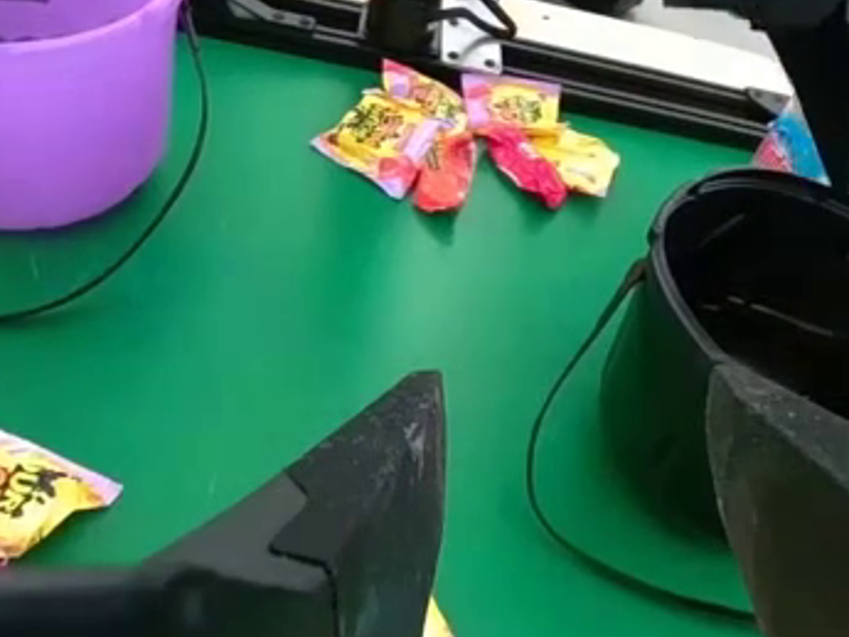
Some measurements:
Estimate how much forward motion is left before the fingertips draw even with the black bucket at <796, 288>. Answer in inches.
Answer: Something like 13.2 in.
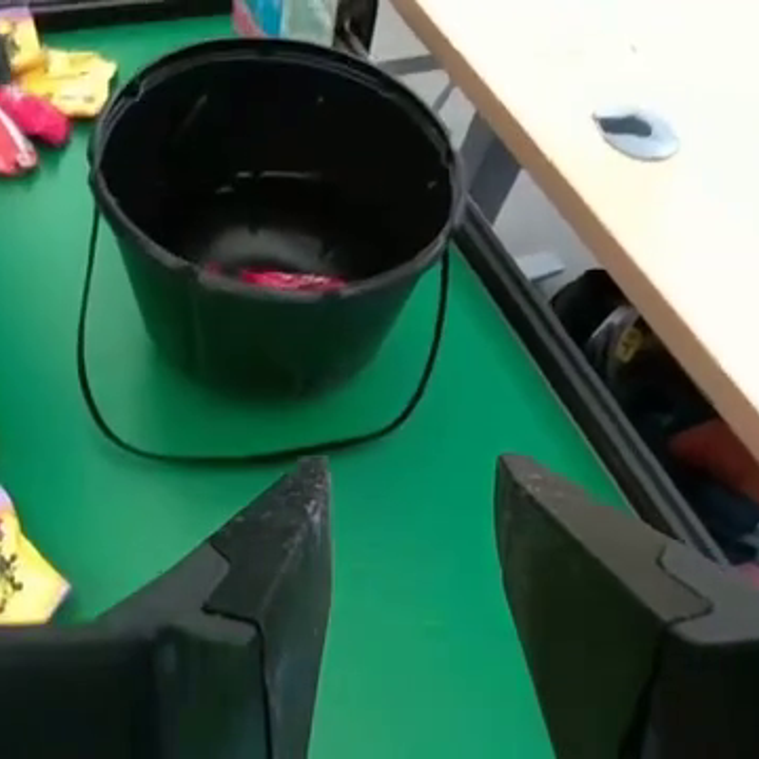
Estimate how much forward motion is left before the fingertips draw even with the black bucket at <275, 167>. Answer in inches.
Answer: Something like 13.8 in.
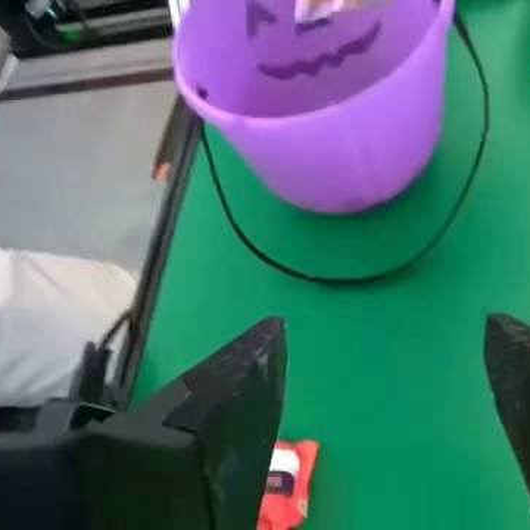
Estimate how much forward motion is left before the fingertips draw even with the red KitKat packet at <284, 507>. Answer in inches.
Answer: Something like 4.2 in.
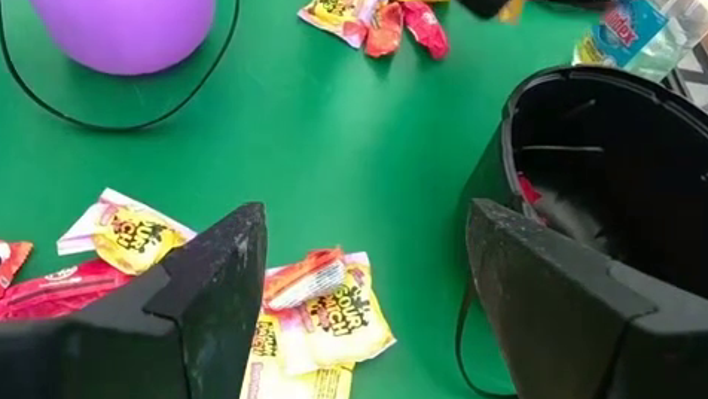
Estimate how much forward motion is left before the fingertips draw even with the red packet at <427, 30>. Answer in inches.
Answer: Something like 16.9 in.
